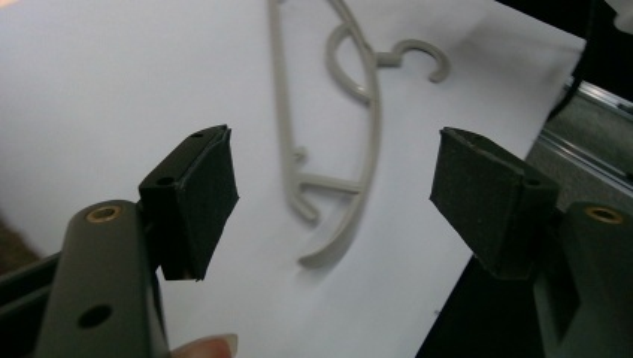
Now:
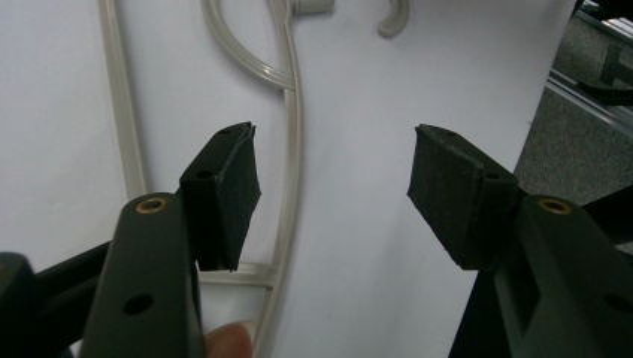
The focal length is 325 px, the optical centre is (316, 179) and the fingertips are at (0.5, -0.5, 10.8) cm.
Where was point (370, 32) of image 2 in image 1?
[423, 78]
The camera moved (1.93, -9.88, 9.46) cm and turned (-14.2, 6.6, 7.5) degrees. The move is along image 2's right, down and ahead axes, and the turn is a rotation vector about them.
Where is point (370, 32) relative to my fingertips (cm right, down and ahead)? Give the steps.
Match in image 1: (423, 78)
Lens distortion: small
With the camera's turn undone = (423, 78) rotated by (14.2, -6.6, -7.5) degrees = (372, -27)
Disparity in y = -27 − 32 = -59 px
Pixels from centre = -27 − 179 = -206 px
Depth = (focal length × move down − pixels from centre × move ahead) / disparity = (325 × (-9.88) − (-206) × 9.46) / (-59) = (-3211 − (-1948.76)) / (-59) = -1262.24 / (-59) = 21.4 cm
Right of the camera = (x − centre x) × depth / focal length = (370 − 316) × 21.4 / 325 = 3.6 cm
Down from the camera = (y − centre y) × depth / focal length = (32 − 179) × 21.4 / 325 = -9.7 cm
Offset = (right, down, depth) − fingertips = (3.6, -9.7, 21.4) − (0.5, -0.5, 10.8) = (3.1, -9.2, 10.6) cm
Is that point where the fingertips would close? no
